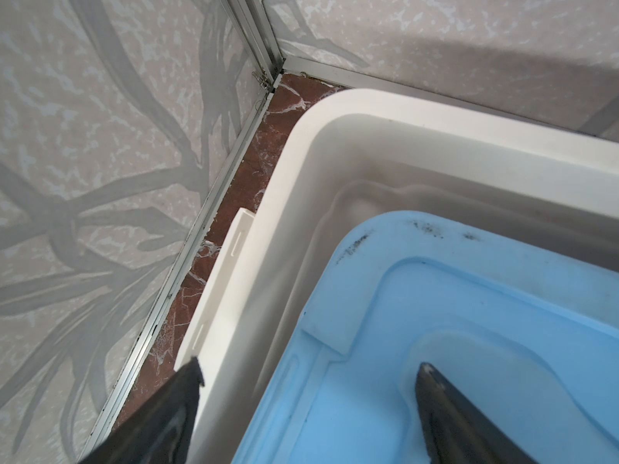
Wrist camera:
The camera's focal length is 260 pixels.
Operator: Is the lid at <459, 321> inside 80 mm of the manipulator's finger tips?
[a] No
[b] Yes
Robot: [b]
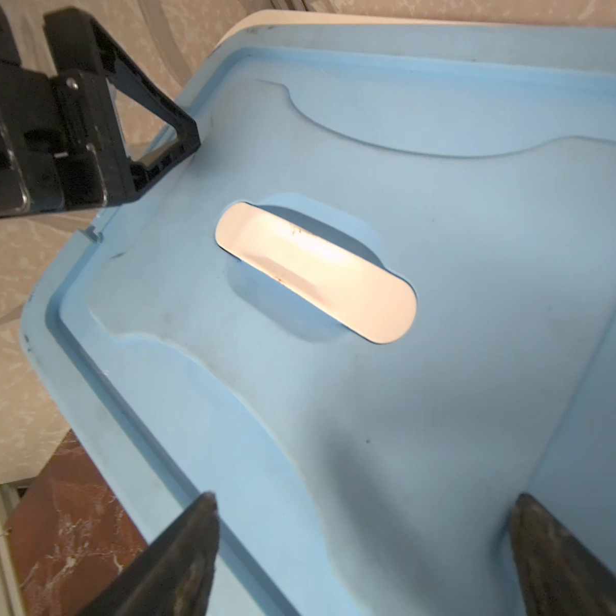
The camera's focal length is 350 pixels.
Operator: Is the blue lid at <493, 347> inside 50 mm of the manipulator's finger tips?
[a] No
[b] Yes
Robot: [a]
